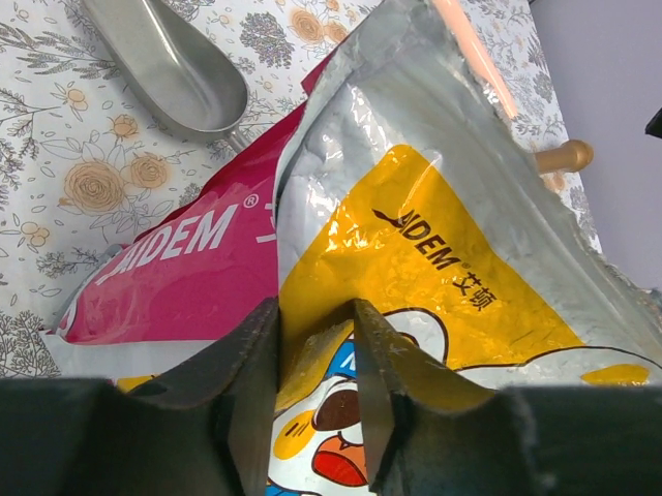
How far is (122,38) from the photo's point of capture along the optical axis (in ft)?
1.121

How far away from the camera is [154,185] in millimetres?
342

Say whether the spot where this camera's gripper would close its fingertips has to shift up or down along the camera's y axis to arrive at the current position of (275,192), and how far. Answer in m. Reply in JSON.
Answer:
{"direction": "up", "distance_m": 0.035}

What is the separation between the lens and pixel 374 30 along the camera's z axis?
120 millimetres

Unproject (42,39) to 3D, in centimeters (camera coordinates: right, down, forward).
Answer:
(-21.3, -15.4, 32.2)

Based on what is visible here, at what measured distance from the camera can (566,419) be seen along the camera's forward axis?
0.107 ft

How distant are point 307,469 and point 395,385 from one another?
112 mm

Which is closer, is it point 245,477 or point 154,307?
point 245,477

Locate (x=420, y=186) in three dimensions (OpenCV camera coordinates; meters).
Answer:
(0.026, -0.018, 0.131)

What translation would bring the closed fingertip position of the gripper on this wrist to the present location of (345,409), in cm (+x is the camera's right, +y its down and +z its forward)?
(1.0, 3.9, 1.4)

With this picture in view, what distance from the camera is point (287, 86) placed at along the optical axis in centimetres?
44.1

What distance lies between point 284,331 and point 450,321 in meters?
0.057

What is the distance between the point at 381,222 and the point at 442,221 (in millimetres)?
20

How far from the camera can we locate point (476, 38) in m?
0.596

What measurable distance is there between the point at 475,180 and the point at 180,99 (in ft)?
1.011

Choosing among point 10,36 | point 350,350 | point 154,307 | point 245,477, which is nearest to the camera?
point 245,477

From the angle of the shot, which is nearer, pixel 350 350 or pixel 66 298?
pixel 350 350

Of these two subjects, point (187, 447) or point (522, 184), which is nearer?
point (187, 447)

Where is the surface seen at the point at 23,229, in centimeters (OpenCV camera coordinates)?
(-20.2, -1.2, 28.6)

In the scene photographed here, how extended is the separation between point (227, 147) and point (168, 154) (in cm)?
5.3

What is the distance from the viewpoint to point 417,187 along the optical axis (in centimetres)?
13.1

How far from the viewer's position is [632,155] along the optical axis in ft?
2.318

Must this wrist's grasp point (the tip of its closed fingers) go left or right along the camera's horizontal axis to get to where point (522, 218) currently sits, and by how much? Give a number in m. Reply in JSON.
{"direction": "right", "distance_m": 0.063}

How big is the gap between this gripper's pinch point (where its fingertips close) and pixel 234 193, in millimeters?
61

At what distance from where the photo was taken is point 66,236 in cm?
29.9

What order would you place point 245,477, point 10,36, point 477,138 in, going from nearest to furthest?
point 245,477, point 477,138, point 10,36

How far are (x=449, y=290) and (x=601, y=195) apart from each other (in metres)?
0.736
